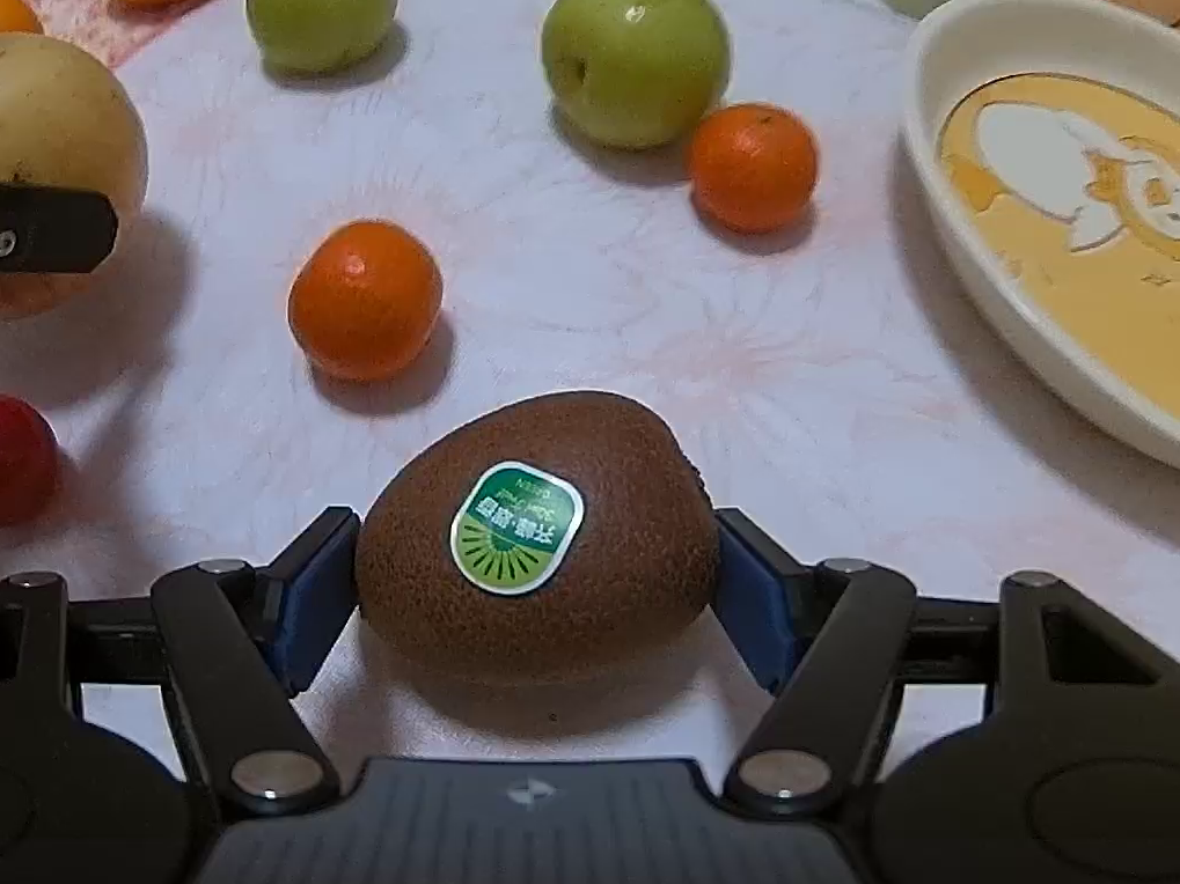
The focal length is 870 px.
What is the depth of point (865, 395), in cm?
20.4
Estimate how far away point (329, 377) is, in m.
0.211
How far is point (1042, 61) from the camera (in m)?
0.269
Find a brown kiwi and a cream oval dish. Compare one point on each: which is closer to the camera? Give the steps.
Brown kiwi: pixel (634, 576), depth ≈ 11.8 cm
Cream oval dish: pixel (1167, 247), depth ≈ 22.5 cm
Comparison: 11.8 < 22.5
Closer to the camera: brown kiwi
